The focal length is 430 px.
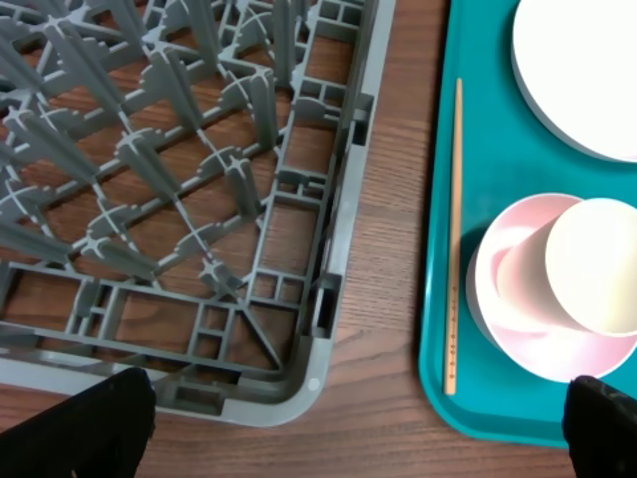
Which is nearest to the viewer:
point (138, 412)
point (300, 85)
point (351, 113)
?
point (138, 412)

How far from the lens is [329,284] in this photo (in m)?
0.198

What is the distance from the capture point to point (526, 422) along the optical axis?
0.919 ft

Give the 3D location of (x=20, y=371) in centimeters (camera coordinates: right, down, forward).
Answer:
(-11.7, 5.2, 18.1)

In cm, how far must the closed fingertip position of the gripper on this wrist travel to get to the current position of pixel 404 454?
21.7

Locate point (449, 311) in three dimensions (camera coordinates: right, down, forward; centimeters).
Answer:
(9.2, 5.1, 29.4)

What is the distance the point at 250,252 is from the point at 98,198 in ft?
0.326

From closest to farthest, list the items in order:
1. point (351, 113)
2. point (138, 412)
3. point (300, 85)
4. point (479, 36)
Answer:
point (138, 412) → point (351, 113) → point (300, 85) → point (479, 36)

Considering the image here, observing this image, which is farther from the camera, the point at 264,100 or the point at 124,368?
the point at 264,100

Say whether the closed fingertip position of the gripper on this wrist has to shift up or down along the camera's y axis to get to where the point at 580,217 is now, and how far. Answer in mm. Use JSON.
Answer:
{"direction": "up", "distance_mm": 46}

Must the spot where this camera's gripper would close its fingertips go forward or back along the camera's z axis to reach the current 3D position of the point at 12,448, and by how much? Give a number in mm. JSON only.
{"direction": "back", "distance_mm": 31}

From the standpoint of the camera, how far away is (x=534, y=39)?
33.9cm

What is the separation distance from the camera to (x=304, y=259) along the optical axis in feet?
0.967

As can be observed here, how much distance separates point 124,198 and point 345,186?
6.59 inches

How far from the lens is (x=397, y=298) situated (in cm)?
29.9

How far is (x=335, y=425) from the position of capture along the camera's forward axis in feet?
0.915

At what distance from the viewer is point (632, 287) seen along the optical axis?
0.216 meters

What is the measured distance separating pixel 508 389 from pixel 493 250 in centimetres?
10.2

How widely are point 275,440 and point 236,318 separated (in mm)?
81

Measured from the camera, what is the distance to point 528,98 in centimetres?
32.5

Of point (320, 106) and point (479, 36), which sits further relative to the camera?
point (479, 36)

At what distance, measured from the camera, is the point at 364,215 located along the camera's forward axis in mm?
310

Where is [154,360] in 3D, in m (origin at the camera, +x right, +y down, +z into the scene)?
(-0.098, 0.073, 0.269)

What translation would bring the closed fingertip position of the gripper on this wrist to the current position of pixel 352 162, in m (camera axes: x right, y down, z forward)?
(0.008, -0.071, 0.115)

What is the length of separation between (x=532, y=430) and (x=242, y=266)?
222mm

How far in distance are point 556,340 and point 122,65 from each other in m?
0.354

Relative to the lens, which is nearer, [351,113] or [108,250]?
[108,250]
